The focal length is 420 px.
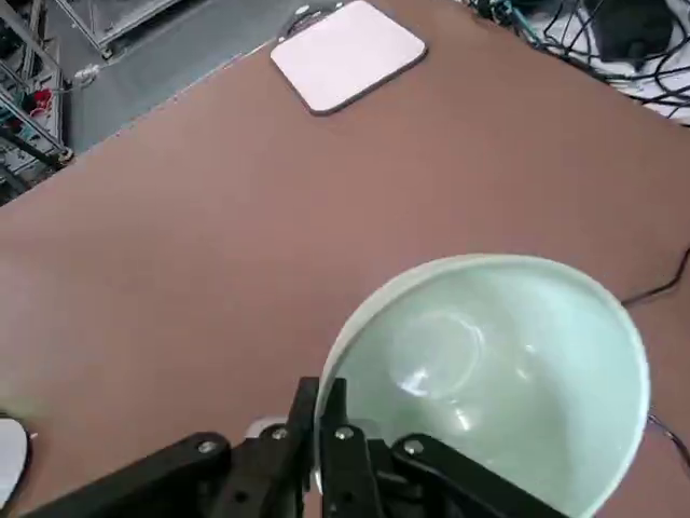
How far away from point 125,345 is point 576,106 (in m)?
0.720

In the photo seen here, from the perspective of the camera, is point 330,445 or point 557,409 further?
point 557,409

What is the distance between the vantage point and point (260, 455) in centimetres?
9.8

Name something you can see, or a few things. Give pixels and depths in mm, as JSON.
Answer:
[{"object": "small bowl", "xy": [496, 367], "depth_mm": 182}]

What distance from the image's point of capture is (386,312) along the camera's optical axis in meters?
0.166

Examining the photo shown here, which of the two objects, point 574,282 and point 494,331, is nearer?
point 574,282

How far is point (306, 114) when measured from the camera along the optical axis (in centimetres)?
75.5

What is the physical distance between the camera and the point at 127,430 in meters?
0.527

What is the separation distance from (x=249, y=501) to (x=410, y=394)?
0.401ft

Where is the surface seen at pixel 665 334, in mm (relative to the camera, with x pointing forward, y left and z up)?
(394, -303, -66)

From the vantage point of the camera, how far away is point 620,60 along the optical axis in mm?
592

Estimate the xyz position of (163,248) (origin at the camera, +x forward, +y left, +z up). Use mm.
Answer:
(689, 303, 27)

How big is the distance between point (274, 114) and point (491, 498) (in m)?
0.794

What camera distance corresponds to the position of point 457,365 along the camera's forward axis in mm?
186

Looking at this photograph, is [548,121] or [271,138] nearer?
[548,121]

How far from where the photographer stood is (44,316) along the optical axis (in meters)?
0.696

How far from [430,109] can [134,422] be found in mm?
615

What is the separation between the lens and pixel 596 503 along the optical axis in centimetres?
14.7
